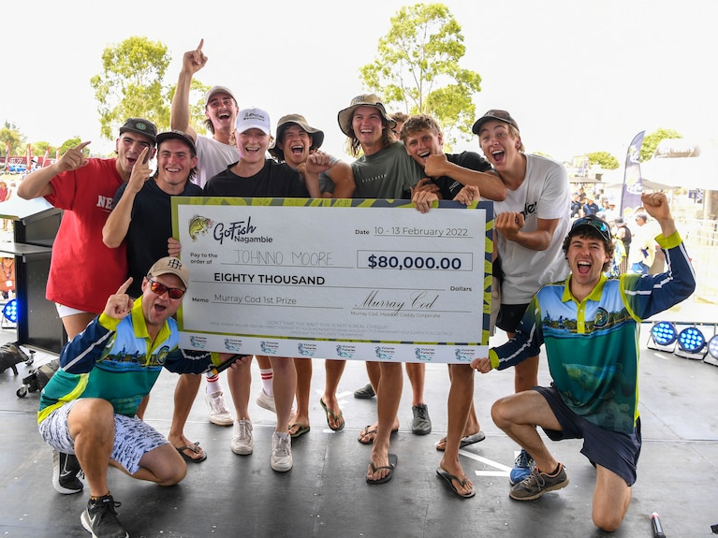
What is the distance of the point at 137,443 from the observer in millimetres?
2722

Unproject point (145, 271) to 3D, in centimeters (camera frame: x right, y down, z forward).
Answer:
(-104, 1, 306)

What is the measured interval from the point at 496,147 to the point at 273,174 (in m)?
1.06

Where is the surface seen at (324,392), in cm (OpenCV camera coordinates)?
(-23, 81, 414)

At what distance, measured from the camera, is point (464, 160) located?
9.78ft

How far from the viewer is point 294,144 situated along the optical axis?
3233 mm

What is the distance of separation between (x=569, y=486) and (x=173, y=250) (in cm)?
223

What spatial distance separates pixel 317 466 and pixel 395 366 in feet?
2.27

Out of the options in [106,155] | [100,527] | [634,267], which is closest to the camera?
[100,527]

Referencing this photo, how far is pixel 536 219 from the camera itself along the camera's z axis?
296cm

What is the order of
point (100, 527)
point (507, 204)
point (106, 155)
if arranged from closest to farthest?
1. point (100, 527)
2. point (507, 204)
3. point (106, 155)

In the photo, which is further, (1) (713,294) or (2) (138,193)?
(1) (713,294)

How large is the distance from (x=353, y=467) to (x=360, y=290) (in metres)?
1.00

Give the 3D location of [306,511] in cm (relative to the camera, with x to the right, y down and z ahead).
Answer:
(-23, 108, 280)

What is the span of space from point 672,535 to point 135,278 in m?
2.68

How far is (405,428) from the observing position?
383 cm

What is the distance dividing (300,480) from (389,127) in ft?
5.89

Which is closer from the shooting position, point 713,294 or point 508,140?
point 508,140

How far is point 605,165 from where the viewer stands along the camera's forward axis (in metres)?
54.5

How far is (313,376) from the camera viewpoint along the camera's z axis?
16.2 ft

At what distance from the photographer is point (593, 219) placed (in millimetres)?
2787

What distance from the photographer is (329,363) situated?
3876 mm
